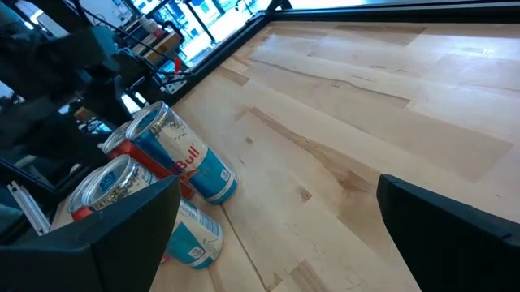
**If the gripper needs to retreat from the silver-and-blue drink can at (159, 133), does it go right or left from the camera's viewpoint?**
Right

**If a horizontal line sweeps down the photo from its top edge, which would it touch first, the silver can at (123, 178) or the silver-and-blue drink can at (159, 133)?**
The silver-and-blue drink can

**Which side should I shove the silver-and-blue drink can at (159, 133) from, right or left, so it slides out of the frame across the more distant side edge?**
Left

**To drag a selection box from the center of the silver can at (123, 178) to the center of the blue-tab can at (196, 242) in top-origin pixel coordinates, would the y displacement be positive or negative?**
Positive

